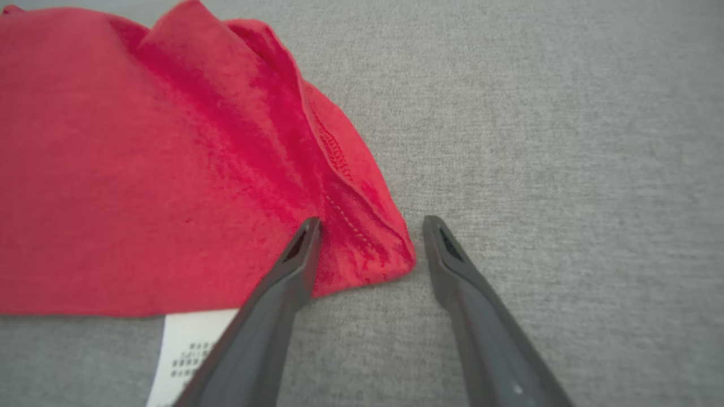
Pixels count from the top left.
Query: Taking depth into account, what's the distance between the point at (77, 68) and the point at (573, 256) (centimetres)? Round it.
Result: It's about 19 cm.
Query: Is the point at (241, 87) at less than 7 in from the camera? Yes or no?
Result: Yes.
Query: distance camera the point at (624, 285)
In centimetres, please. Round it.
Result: Its depth is about 8 cm.
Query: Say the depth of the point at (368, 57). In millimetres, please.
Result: I'd estimate 153 mm.
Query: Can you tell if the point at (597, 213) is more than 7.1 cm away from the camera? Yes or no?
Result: Yes.
